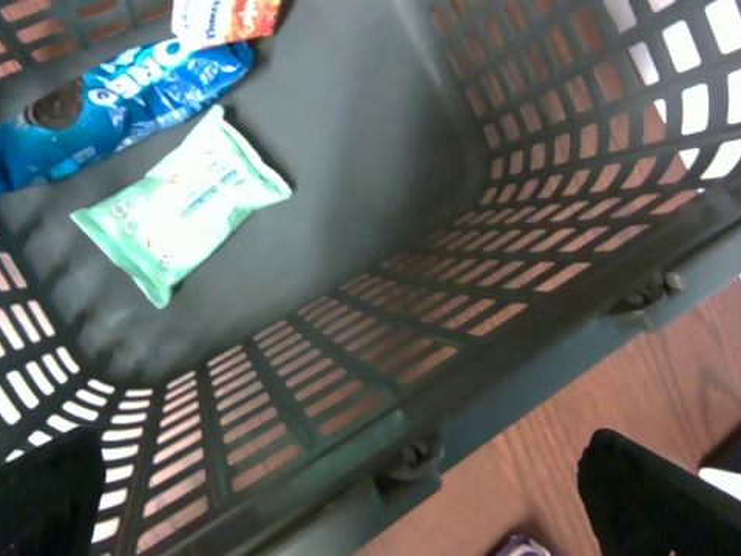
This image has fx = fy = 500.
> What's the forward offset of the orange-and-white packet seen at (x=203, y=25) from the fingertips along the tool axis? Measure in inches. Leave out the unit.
11.3
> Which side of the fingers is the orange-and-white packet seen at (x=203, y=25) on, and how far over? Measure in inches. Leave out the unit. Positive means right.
-3.4
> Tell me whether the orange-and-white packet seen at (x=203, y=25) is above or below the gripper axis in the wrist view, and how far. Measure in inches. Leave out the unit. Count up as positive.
3.0
